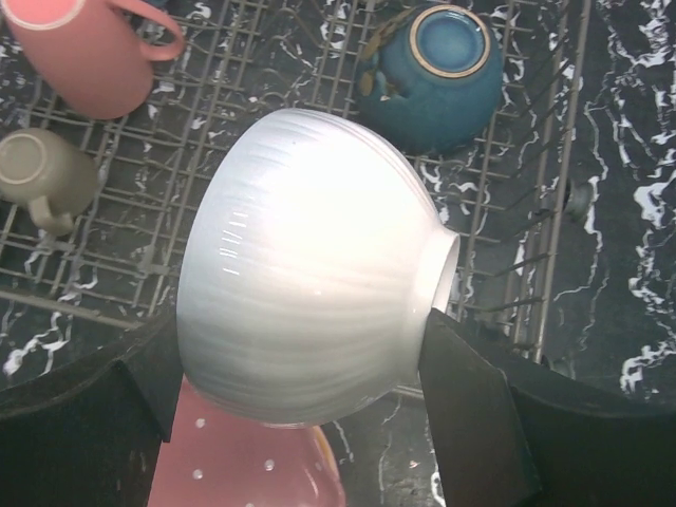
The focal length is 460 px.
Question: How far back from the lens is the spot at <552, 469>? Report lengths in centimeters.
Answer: Roughly 7 cm from the viewpoint.

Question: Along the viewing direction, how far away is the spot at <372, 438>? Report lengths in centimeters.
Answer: About 36 cm from the camera.

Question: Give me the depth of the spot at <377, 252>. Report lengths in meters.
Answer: It's about 0.13 m away.

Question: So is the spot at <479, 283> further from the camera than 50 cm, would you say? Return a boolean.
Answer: false

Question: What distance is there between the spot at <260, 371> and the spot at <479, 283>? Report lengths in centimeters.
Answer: Looks like 31 cm.

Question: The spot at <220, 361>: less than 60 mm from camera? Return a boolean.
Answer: false

